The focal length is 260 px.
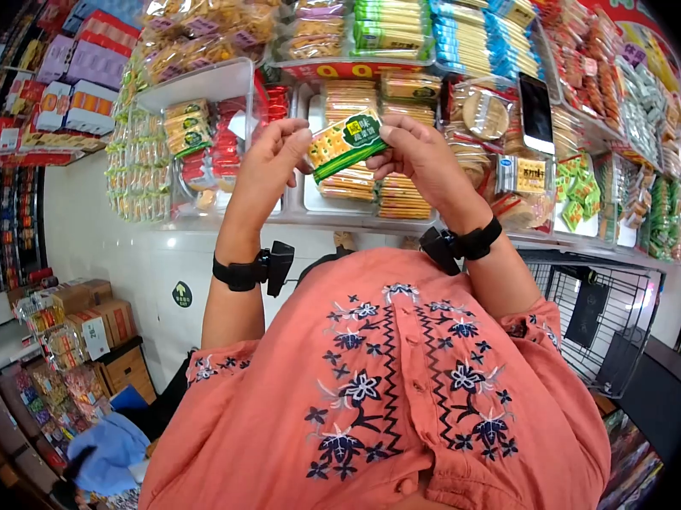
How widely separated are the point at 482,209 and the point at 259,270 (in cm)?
27.8

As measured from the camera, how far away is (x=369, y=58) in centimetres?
34.8

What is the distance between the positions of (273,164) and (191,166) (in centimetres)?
39.1

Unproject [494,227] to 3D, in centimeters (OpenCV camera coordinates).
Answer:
(18.6, -3.3, 27.6)

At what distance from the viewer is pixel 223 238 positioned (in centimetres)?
27.4

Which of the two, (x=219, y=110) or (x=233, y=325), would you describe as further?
(x=219, y=110)

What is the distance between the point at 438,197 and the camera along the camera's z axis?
0.287m

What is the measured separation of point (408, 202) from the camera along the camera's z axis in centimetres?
47.6

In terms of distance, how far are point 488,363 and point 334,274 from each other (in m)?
0.199

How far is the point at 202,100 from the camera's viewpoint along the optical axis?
415 millimetres

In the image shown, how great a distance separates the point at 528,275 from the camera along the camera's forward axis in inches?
10.81

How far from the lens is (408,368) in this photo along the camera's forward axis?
7.10 inches

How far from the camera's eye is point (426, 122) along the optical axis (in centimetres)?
46.0

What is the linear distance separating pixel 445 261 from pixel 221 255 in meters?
0.281

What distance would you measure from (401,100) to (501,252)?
34.8cm

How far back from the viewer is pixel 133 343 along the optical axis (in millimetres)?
1531

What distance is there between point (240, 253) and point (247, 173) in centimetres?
9.0

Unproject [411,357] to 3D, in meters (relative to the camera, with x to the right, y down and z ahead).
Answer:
(0.057, 0.080, 0.191)

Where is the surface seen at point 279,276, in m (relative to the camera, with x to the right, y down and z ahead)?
(-0.079, 0.027, 0.329)
